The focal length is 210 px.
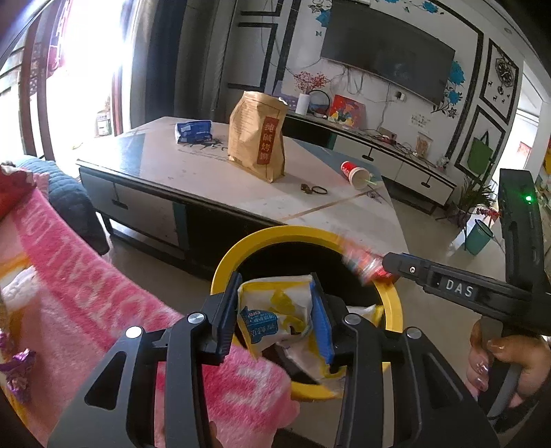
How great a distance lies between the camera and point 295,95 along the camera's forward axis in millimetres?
1729

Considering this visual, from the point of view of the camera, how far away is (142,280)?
73.8cm

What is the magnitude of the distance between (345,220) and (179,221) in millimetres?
473

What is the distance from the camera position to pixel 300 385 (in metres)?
0.17

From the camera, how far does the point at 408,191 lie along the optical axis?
168.2 centimetres

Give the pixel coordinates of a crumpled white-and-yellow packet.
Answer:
[276, 317]

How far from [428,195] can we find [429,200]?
95 mm

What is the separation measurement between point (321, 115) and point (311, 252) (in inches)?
70.35

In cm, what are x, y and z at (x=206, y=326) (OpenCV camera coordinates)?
(-2.7, 4.0, 7.5)

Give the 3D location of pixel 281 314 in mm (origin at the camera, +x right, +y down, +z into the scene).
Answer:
(4, 43, 97)

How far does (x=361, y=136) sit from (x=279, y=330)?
180.2 centimetres

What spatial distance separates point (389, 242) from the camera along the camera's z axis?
0.52 meters

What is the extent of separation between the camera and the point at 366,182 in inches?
27.74

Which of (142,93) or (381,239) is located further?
(142,93)

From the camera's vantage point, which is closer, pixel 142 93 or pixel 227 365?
pixel 227 365

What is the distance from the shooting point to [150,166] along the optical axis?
0.59m

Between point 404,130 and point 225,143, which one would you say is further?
point 404,130

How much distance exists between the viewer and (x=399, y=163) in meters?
1.52
